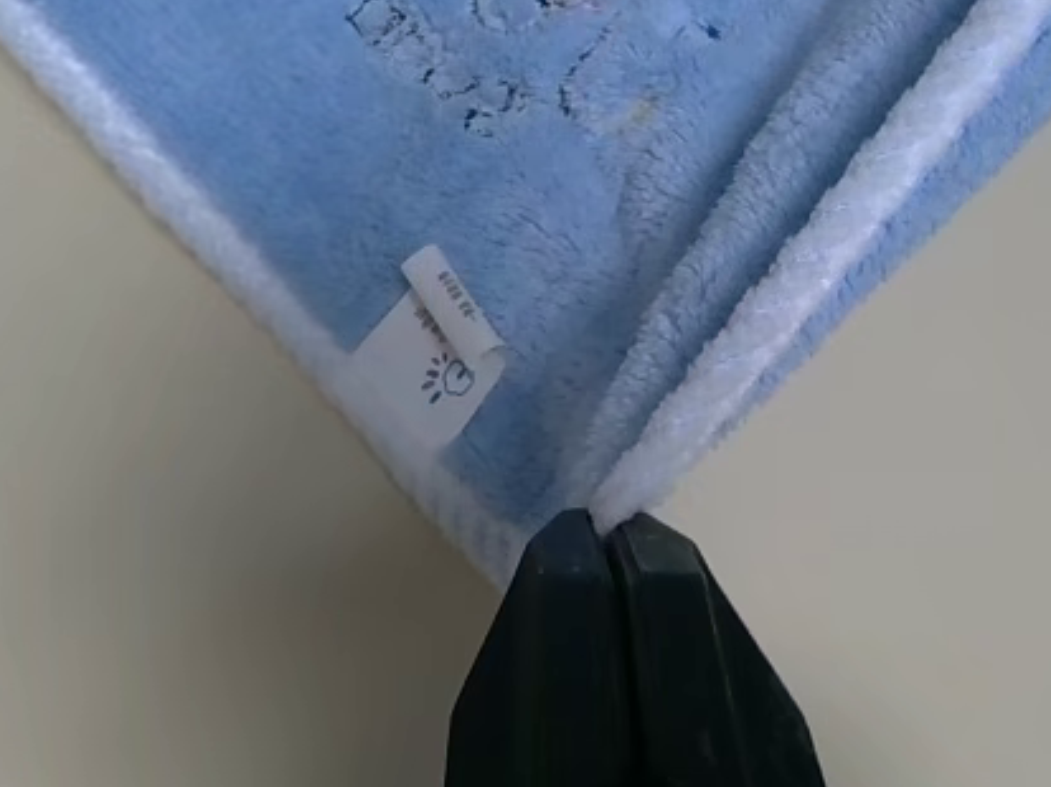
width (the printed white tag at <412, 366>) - 2.1 centimetres
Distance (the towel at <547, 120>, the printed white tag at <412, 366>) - 4.3 centimetres
